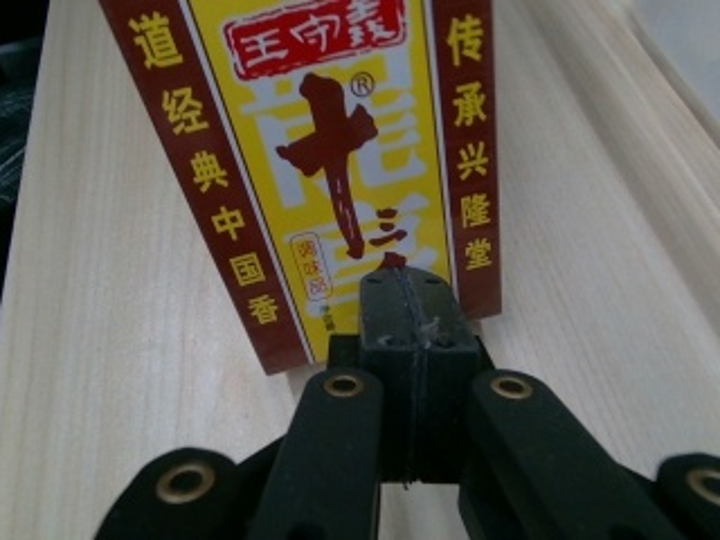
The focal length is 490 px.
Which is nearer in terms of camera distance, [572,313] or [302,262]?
[302,262]

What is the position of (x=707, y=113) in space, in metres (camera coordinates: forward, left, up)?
(0.148, -0.104, 0.047)

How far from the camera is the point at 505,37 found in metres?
0.180

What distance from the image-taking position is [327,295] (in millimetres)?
98

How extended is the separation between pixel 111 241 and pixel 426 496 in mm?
120

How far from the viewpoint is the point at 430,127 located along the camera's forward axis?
0.308ft

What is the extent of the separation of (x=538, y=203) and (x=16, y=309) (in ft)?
0.525

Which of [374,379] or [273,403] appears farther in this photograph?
[273,403]

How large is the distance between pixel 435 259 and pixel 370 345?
2.9 centimetres

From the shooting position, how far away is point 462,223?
0.104 m

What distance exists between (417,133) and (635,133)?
0.097 metres

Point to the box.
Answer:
(325, 158)

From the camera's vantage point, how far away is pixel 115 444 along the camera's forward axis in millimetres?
124

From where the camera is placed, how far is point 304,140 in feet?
0.300

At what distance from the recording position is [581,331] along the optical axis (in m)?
0.126

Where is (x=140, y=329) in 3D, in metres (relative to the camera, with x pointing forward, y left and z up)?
(0.139, 0.063, -0.017)

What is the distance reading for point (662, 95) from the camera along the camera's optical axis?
0.159m

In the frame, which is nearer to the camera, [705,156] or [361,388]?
[361,388]
